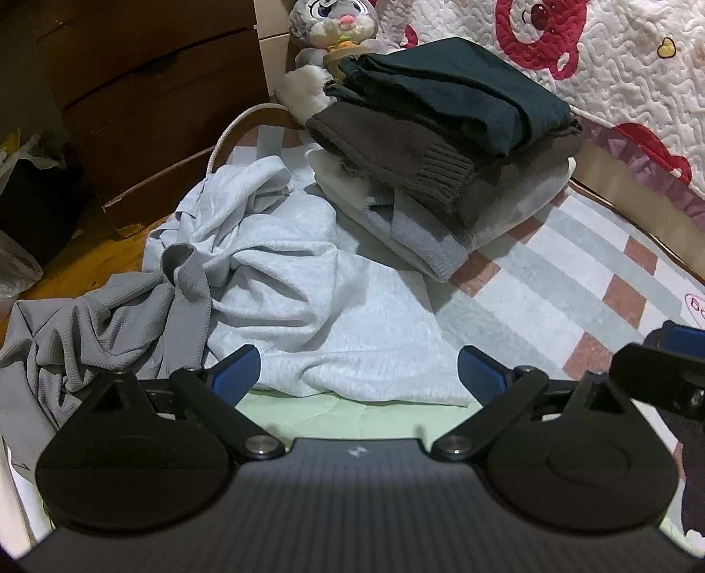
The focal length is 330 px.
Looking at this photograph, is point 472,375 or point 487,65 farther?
point 487,65

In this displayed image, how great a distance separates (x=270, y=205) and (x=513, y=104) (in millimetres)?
331

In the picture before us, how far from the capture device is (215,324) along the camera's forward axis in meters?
0.303

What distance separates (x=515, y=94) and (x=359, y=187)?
9.06 inches

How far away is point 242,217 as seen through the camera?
1.234ft

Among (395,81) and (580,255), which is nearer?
(395,81)

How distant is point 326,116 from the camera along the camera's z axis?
1.287 ft

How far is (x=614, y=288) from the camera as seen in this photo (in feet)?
1.187

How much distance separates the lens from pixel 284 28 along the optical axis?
0.606 meters

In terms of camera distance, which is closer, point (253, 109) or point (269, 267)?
point (269, 267)

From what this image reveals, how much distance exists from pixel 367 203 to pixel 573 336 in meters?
0.293

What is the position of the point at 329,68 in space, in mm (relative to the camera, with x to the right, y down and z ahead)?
(-54, -394, 548)

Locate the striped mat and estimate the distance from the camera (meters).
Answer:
[551,264], 0.398 meters

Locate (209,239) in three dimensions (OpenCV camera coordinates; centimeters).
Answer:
(-16.1, -3.7, 33.5)

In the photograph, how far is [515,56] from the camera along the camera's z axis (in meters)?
0.486

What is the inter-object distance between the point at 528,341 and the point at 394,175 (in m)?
0.235

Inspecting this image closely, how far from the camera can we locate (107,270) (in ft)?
1.544

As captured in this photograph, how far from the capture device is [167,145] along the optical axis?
0.456m
